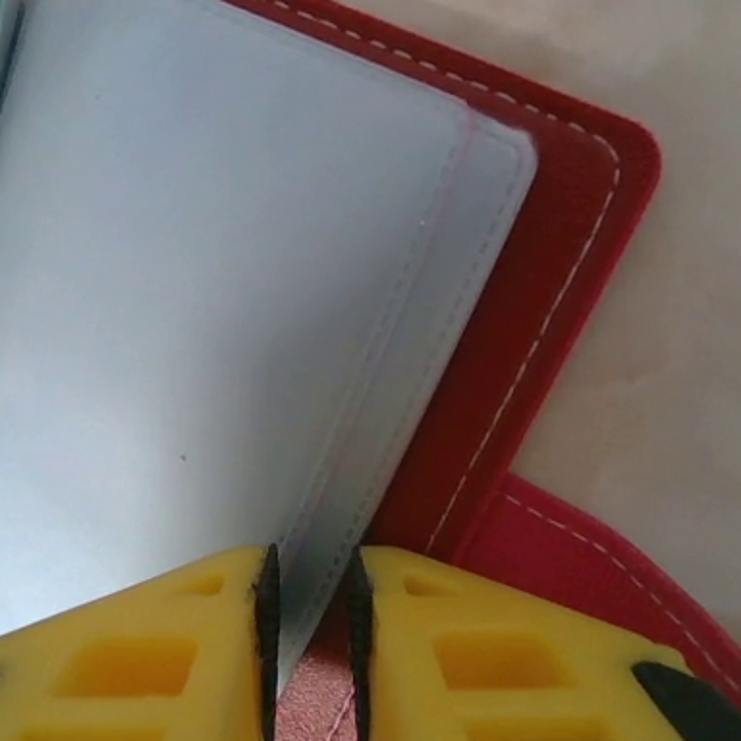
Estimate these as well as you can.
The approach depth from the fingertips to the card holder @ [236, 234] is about 0.4in.
